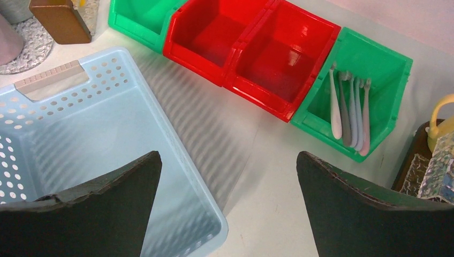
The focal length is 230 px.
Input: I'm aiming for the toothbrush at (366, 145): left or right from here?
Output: Right.
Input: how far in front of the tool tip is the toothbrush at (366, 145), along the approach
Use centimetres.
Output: ~9.9cm.
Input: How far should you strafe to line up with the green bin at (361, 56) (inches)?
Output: Right: 8.9in.
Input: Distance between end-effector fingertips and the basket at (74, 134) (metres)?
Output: ~0.310m.
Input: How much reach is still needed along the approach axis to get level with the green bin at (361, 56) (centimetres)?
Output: ~26.1cm.
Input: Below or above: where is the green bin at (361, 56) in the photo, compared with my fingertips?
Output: Above.
